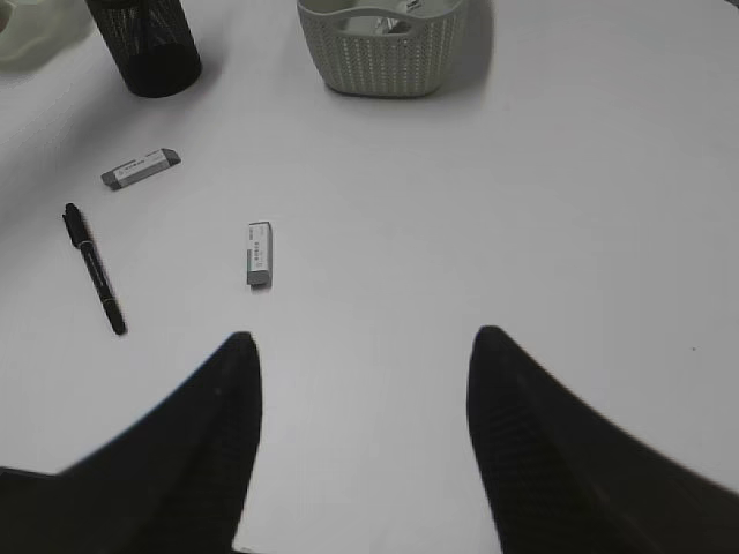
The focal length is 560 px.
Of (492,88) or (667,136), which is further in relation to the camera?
(492,88)

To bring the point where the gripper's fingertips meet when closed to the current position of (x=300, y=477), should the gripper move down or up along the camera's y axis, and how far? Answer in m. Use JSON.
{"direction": "down", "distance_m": 0.104}

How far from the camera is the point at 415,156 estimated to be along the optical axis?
19.01 inches

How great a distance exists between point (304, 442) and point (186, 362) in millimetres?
99

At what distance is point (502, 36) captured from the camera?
575mm

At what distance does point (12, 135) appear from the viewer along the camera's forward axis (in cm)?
52.9

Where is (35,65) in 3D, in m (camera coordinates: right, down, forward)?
(-0.350, -0.198, 0.593)

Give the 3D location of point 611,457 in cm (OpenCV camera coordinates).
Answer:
(3.1, 2.6, 7.4)

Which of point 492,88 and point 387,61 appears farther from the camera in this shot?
point 492,88

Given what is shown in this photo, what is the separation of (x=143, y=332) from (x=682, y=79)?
506 mm

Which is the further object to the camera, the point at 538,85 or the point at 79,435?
the point at 538,85

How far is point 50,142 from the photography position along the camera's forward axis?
1.706ft

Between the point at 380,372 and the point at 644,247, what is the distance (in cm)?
21.4

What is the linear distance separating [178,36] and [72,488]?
53.9cm

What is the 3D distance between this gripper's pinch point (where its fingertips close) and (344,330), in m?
0.27

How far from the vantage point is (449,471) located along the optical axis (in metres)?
0.33

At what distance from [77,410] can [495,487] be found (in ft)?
1.12

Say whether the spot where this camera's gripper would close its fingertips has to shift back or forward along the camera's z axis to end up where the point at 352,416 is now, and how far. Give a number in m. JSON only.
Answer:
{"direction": "forward", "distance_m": 0.230}

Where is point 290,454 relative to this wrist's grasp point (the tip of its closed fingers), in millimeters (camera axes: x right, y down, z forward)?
(-48, 93, 219)

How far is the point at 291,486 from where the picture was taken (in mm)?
329

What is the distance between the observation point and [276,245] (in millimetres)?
434

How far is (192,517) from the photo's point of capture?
3.05 inches

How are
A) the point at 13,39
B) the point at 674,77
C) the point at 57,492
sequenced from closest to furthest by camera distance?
the point at 57,492 → the point at 674,77 → the point at 13,39

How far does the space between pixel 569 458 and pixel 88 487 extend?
59 millimetres

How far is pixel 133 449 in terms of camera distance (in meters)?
0.08

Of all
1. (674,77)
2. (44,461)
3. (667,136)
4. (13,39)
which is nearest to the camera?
(44,461)

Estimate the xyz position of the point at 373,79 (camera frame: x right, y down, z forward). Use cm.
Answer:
(0.1, -15.8, 50.6)
